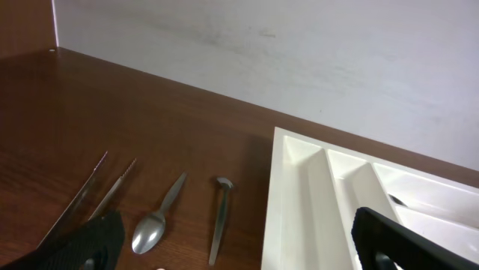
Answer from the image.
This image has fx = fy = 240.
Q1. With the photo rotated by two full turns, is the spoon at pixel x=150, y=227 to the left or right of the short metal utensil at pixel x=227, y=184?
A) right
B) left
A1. B

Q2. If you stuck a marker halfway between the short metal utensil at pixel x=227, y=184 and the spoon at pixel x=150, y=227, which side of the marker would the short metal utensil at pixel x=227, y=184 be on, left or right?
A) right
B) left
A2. A

